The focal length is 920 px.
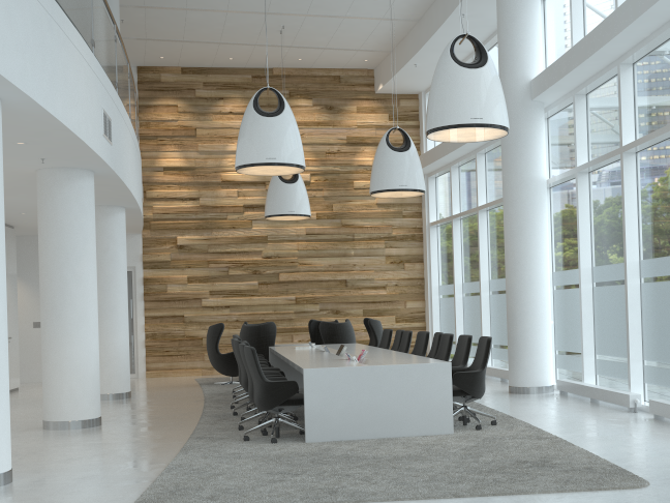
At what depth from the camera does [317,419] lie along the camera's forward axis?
900 centimetres

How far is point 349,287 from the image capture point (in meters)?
20.5

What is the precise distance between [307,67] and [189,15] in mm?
4166

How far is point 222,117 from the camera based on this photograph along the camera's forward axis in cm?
2050

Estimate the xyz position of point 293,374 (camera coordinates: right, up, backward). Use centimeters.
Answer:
(-70, -207, -1546)

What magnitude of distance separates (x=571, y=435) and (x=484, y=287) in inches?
336

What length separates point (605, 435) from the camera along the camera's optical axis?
8701 millimetres

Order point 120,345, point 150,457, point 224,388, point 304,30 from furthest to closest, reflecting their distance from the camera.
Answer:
point 304,30 > point 224,388 > point 120,345 > point 150,457

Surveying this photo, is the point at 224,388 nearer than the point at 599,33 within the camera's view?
No

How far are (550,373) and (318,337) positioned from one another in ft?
21.7

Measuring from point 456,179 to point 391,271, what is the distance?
2.82 metres

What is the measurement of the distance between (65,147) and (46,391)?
3058 millimetres

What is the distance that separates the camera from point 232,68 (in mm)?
20579

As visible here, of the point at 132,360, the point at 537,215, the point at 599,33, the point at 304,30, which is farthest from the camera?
the point at 132,360

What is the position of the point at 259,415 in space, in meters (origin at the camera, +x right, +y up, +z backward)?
(-0.84, -1.82, -10.21)

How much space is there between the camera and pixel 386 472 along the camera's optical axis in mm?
7125

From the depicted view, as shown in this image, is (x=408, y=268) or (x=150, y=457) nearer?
(x=150, y=457)

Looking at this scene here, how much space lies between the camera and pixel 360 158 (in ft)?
67.8

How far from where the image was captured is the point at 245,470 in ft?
24.7

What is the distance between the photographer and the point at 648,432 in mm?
8784

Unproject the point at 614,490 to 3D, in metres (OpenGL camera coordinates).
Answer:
(1.92, -1.64, -6.11)

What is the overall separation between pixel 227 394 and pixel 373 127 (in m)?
8.21

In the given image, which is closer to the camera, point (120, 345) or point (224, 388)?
point (120, 345)
